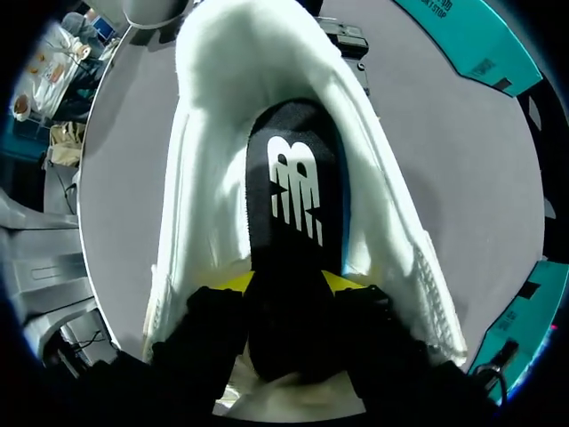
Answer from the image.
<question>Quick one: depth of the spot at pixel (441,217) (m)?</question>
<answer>0.131 m</answer>
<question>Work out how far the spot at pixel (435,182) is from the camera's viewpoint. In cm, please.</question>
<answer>13.2 cm</answer>
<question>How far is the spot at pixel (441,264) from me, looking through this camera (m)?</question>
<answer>0.128 m</answer>
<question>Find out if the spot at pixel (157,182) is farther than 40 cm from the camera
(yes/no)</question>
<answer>no</answer>
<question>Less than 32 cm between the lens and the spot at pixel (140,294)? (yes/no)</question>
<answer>yes</answer>
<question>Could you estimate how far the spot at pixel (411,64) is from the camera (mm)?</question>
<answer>138 mm</answer>
